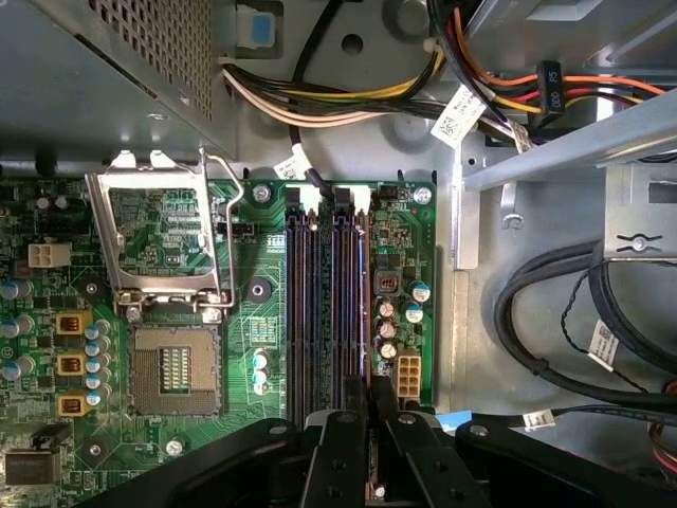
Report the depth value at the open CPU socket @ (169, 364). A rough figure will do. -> 0.19 metres.
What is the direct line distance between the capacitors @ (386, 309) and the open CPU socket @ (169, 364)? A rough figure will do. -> 0.10 metres.
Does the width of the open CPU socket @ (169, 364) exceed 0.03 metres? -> Yes.
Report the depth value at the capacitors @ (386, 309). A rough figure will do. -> 0.18 metres.
